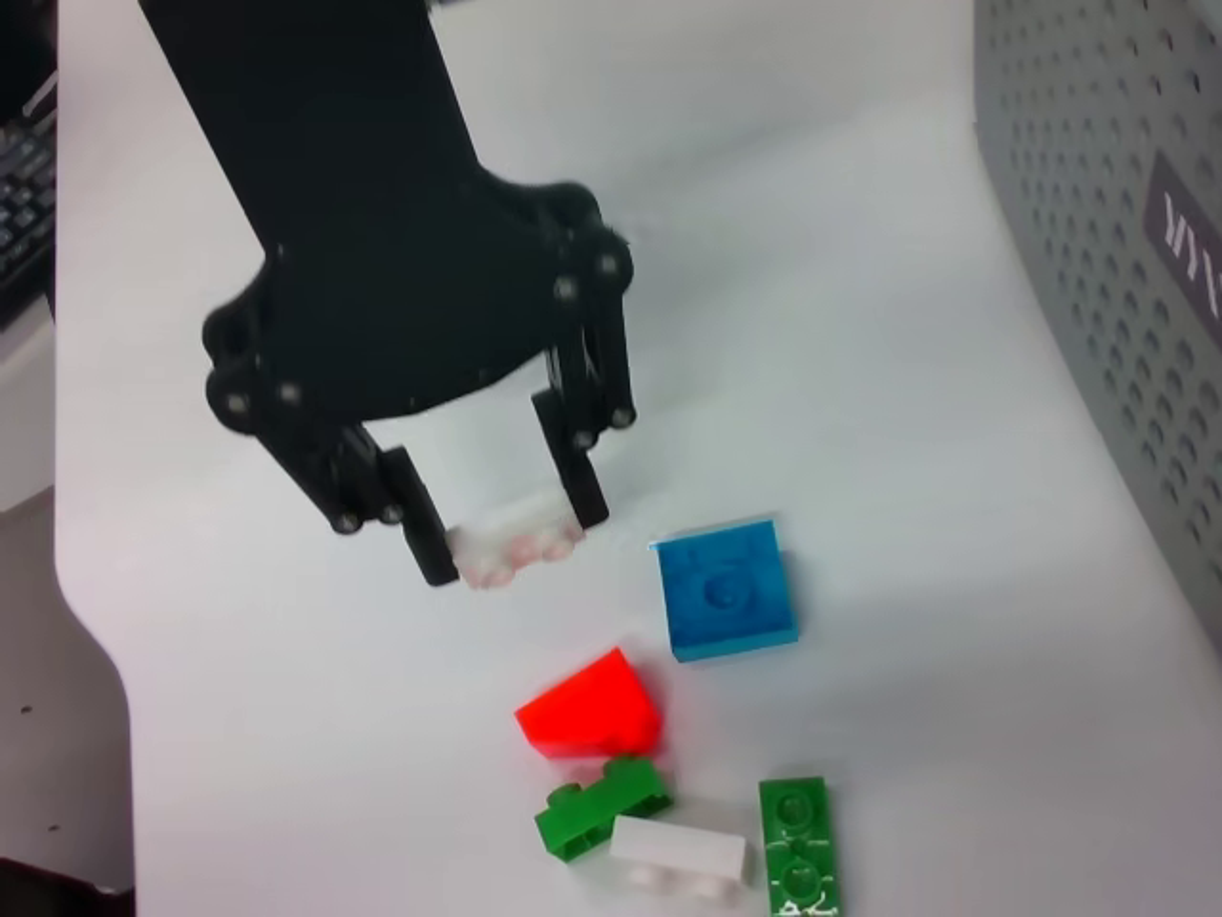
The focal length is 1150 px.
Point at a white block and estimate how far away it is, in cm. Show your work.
Location: (694, 860)
Opposite edges: (612, 848), (743, 872)
Size in the image = √((743 − 612)² + (872 − 848)²) = 133 px
True size ≈ 3.1 cm
Depth = focal length × true size ÷ size in the image = 1150 × 3.1 ÷ 133 = 26.8 cm
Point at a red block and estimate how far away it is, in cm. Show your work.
Location: (600, 711)
Opposite edges: (545, 754), (646, 691)
Size in the image = √((646 − 545)² + (754 − 691)²) = 119 px
True size ≈ 3.0 cm
Depth = focal length × true size ÷ size in the image = 1150 × 3.0 ÷ 119 = 29.0 cm
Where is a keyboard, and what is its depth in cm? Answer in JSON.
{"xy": [31, 142], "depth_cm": 76.7}
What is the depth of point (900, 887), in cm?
26.3
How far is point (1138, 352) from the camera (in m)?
0.24
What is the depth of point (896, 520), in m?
0.30
